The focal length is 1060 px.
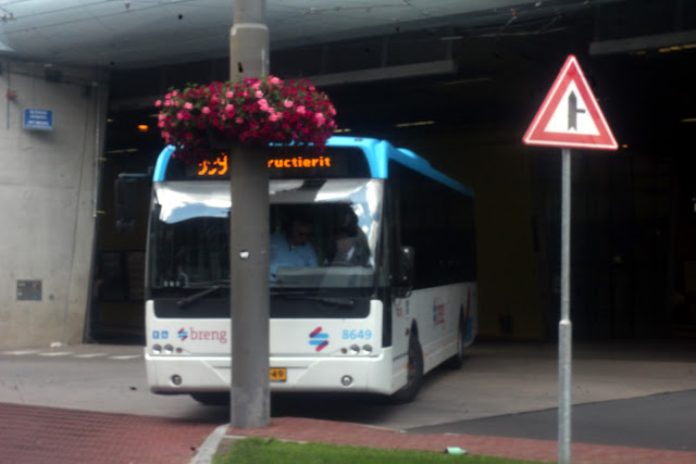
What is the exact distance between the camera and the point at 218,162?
11.0 metres

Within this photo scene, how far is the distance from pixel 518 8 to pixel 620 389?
693 centimetres

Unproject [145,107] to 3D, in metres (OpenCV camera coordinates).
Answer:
(-4.78, -2.95, 25.02)

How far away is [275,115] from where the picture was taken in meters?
9.54

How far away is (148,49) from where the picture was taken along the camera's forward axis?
857 inches

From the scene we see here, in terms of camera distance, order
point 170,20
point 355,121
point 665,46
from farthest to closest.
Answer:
point 355,121, point 170,20, point 665,46

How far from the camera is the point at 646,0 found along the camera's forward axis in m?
17.2

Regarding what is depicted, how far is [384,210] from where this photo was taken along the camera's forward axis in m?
10.9

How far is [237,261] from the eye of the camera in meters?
9.86

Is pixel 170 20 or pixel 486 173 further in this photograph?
pixel 486 173

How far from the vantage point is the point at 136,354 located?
2181 centimetres

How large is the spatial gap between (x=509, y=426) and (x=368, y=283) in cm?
206

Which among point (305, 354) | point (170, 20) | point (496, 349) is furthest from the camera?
point (496, 349)

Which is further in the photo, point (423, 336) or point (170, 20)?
point (170, 20)

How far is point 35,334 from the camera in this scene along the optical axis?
908 inches

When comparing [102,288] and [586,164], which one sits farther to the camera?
[102,288]

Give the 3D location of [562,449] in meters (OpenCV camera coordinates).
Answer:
(1.45, 1.47, 7.18)

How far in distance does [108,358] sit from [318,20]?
7689 mm

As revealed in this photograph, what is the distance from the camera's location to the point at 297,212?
35.8 feet

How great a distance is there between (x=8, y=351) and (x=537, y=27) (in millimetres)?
12722

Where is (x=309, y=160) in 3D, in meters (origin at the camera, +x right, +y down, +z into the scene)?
(-0.40, -0.75, 11.02)

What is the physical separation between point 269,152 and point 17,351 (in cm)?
1409

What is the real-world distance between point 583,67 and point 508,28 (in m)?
2.79
